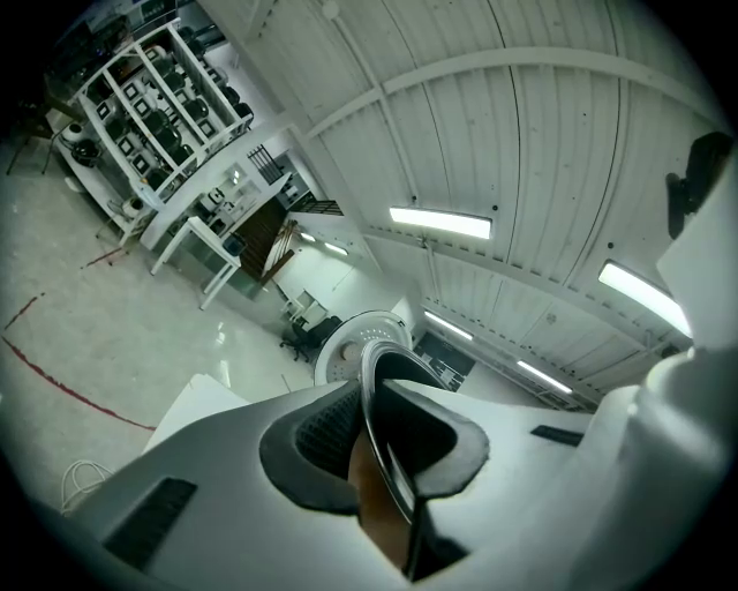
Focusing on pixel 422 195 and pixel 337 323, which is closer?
pixel 422 195

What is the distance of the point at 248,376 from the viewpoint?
4.933ft

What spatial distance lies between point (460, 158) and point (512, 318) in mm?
2526

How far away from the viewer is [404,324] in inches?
16.82

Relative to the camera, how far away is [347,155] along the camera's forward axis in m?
2.167

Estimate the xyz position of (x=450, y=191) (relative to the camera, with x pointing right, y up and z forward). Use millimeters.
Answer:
(880, 1145, 1652)

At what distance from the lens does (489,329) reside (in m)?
3.193

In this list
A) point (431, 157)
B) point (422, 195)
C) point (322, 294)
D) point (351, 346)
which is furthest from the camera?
point (322, 294)

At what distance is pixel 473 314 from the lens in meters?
3.256

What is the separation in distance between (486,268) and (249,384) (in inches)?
116.66

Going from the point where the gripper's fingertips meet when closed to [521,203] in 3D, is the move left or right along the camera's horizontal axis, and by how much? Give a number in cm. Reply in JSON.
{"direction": "right", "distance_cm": 138.1}

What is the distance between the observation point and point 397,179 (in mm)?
2027

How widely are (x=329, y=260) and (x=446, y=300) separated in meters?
3.446

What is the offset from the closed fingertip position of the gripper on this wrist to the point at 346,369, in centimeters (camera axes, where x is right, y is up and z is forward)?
(-6.1, -11.3, 25.5)

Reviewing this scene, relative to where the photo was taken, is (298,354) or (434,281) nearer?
(298,354)

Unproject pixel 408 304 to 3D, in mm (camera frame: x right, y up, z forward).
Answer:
(896, -220, 3992)

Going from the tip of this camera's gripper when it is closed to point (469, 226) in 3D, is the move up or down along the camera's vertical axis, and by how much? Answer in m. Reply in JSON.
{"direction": "up", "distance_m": 0.671}

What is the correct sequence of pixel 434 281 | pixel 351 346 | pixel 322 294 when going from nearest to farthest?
pixel 351 346, pixel 434 281, pixel 322 294

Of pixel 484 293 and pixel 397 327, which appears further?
pixel 484 293

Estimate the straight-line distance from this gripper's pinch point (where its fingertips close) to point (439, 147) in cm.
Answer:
201.9

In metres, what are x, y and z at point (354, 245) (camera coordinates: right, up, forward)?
(-0.434, 1.363, 4.664)

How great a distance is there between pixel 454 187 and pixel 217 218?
15.806 ft

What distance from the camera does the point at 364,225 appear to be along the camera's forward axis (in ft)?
11.188

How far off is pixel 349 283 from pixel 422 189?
9.946ft

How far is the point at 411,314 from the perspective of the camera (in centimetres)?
425.5

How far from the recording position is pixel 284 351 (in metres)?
2.720

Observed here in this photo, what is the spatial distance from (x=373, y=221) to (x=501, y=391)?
5157mm
